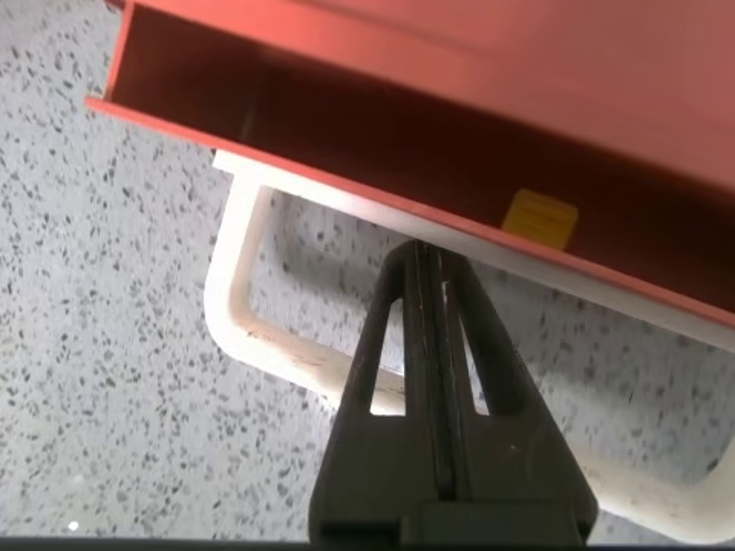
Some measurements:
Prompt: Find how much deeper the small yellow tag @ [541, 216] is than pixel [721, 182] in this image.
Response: 1.7 inches.

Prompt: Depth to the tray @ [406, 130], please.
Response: 5.5 inches.

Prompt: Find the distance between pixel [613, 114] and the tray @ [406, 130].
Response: 2.8 inches.

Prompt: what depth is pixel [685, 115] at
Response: 2.9 inches.

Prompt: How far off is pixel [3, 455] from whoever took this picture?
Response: 8.4 inches.

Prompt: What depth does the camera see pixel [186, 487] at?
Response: 7.7 inches.

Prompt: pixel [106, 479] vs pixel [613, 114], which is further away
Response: Pixel [106, 479].

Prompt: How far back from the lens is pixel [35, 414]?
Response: 8.1 inches.

